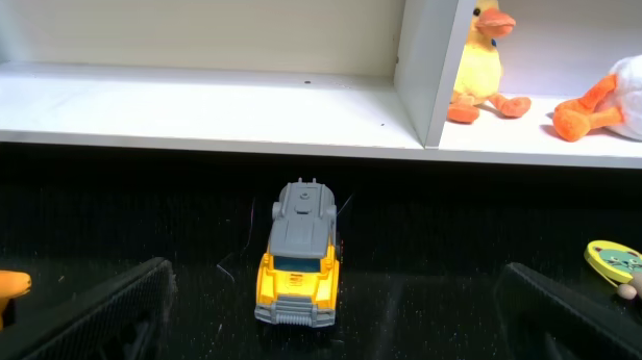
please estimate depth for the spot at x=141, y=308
8.3 centimeters.
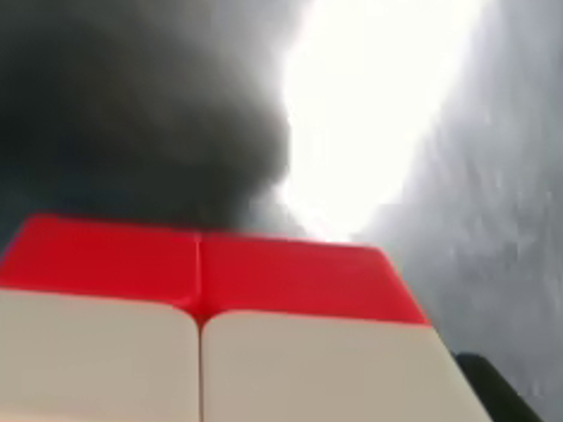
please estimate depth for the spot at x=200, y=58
13.6 centimeters.
